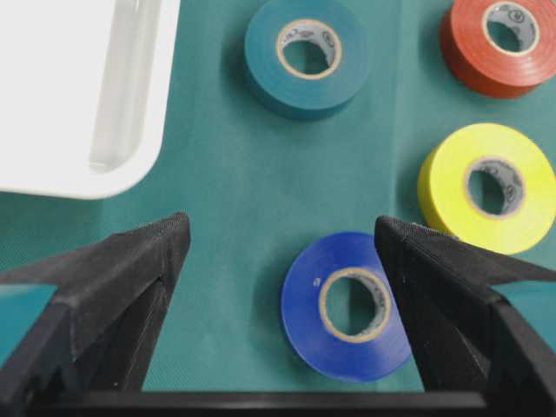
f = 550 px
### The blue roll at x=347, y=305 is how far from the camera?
29.4 centimeters

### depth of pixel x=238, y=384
27.8 centimeters

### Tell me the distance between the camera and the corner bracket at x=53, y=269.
not in the image

